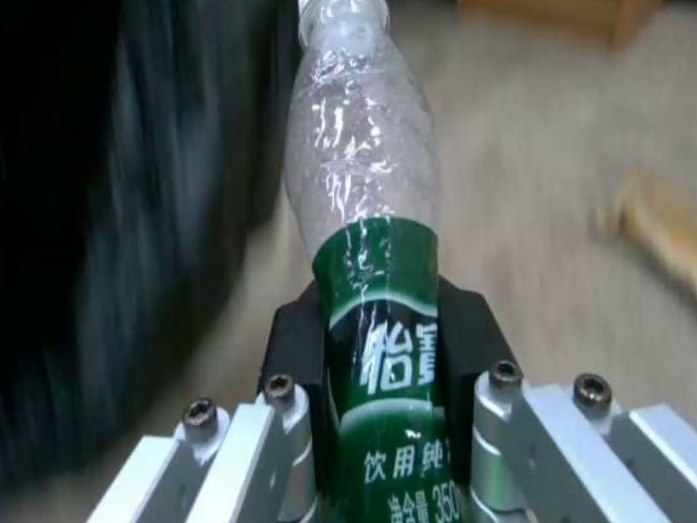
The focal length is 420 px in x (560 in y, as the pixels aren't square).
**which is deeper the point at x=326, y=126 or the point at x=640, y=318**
point at x=640, y=318

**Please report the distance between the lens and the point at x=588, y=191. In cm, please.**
59.7

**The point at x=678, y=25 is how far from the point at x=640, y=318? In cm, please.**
75.9

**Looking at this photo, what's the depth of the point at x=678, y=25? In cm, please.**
92.0

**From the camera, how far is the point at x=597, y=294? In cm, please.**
48.3

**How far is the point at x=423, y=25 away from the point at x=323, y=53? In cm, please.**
99.2

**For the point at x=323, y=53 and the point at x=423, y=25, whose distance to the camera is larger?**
point at x=423, y=25

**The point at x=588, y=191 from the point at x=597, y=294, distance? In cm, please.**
16.3

